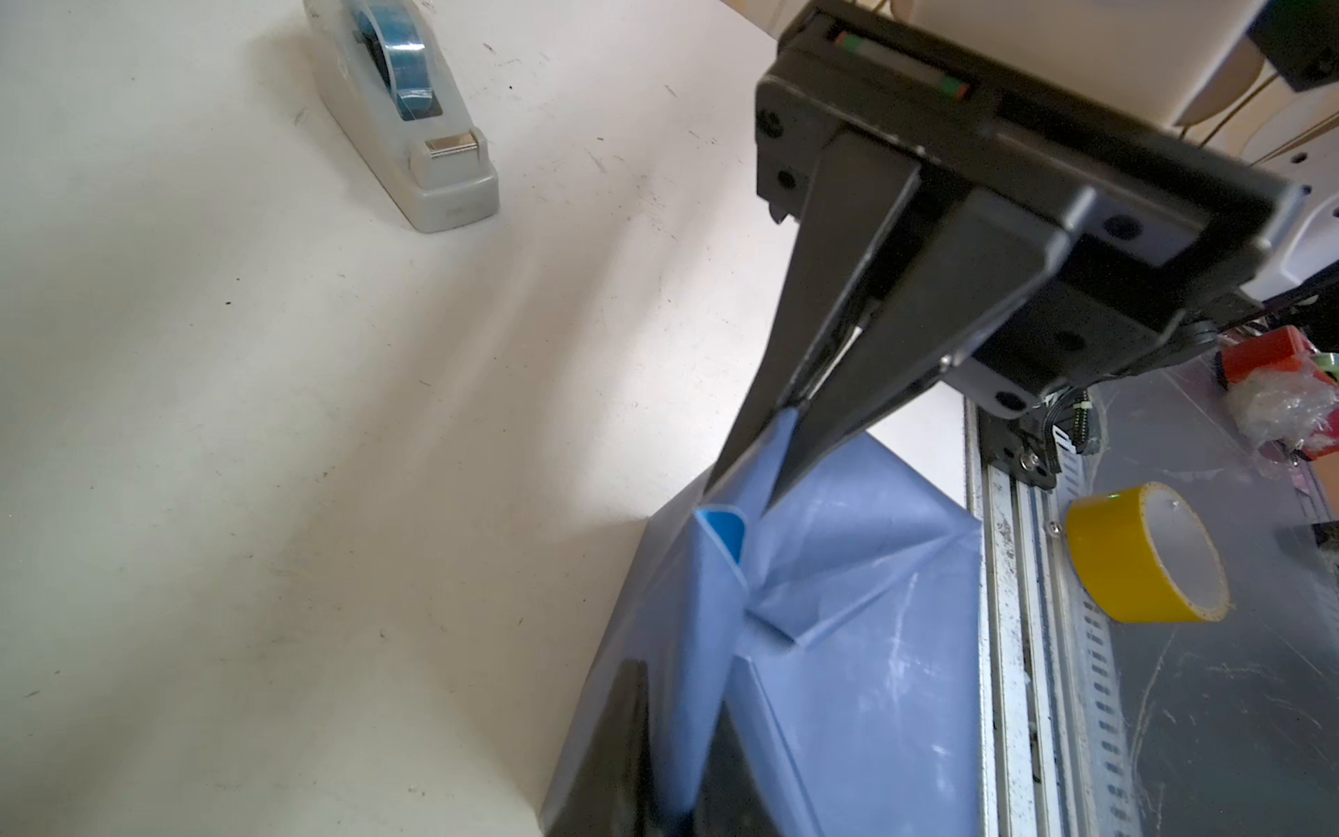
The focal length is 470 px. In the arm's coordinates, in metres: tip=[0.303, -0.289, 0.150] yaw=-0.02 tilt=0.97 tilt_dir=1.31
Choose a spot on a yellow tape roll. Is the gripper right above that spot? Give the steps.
Yellow tape roll: at (1148, 555)
Where the gripper would land: (563, 678)
Error right in the image ≈ 0.388 m
Error up in the image ≈ 0.064 m
Image right, in the arm's axes = (cos(yaw), sin(yaw)) = (cos(-0.02), sin(-0.02)) = (1.000, -0.020)
Image up, in the arm's axes = (-sin(yaw), cos(yaw)) = (0.020, 1.000)
Move = error right × image right + error up × image up = 0.388 × (1.000, -0.020) + 0.064 × (0.020, 1.000) = (0.389, 0.056) m
New position = tip + move = (0.303, -0.289) + (0.389, 0.056) = (0.692, -0.233) m
Length of the move = √(0.389² + 0.056²) = 0.393 m
Lined up (within 0.02 m)? 0.393 ≥ 0.02, so no
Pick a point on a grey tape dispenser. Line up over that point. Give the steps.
Grey tape dispenser: at (405, 123)
Where the gripper would land: (563, 678)
Error right in the image ≈ -0.110 m
Error up in the image ≈ 0.239 m
Image right, in the arm's axes = (cos(yaw), sin(yaw)) = (cos(-0.02), sin(-0.02)) = (1.000, -0.020)
Image up, in the arm's axes = (-sin(yaw), cos(yaw)) = (0.020, 1.000)
Move = error right × image right + error up × image up = -0.110 × (1.000, -0.020) + 0.239 × (0.020, 1.000) = (-0.105, 0.241) m
New position = tip + move = (0.303, -0.289) + (-0.105, 0.241) = (0.198, -0.048) m
Length of the move = √((-0.105)² + 0.241²) = 0.263 m
Lined up before the move (within 0.02 m)? 0.263 ≥ 0.02, so no
